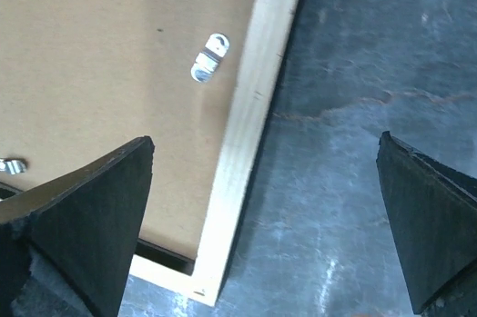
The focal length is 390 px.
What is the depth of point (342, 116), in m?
0.171
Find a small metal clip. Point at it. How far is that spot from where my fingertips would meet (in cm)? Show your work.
Where the fingertips would meet: at (264, 144), depth ≈ 15.0 cm
Small metal clip: at (209, 57), depth ≈ 17.1 cm
Forward = object depth - fingertip depth = 17.1 - 15.0 = 2.1 cm
Right of the fingertips ≈ -2.4 cm
Down from the fingertips ≈ -3.5 cm
Total distance = sqrt(forward^2 + right^2 + down^2) = sqrt(2.1^2 + (-2.4)^2 + (-3.5)^2) = 4.7 cm
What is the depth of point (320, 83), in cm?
16.9
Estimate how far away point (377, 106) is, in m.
0.166
